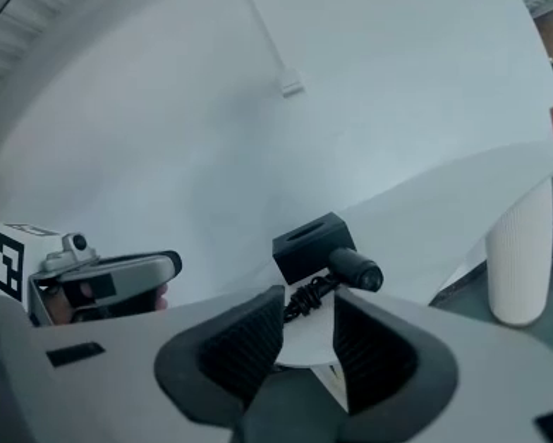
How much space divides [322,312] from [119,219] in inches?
39.66

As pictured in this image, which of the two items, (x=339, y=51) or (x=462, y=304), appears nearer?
(x=339, y=51)

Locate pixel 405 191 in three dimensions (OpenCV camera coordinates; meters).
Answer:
(0.494, -0.106, 0.719)

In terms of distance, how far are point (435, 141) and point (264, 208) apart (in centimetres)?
82.0

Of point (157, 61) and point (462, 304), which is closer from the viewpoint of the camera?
point (157, 61)

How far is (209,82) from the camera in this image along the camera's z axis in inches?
29.33

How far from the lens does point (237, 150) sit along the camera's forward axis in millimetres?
814

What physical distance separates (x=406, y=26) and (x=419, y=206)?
0.855 metres

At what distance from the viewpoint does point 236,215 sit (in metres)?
0.887

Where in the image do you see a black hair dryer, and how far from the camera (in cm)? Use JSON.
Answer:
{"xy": [351, 271], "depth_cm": 37.5}

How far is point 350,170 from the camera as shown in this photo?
31.88 inches

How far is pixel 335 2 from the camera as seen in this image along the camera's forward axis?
60.6 cm

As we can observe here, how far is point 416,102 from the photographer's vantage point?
2.323 ft

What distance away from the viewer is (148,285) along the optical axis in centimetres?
17.5

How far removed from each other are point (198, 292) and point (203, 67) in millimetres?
1001

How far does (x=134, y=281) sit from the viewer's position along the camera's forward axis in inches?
6.55

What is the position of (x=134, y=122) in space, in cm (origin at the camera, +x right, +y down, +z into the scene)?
(-64.1, -41.1, 80.5)
